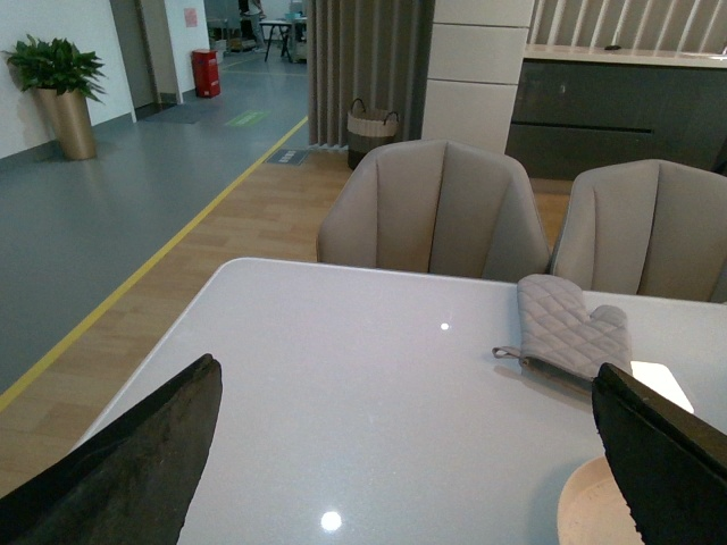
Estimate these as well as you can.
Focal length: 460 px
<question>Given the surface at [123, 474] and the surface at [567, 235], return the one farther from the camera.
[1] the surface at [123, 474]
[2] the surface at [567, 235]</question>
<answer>[2]</answer>
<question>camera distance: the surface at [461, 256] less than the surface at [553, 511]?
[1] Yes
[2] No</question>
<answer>[2]</answer>
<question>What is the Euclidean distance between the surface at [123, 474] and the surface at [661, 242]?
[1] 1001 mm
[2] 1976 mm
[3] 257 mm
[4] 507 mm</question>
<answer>[1]</answer>
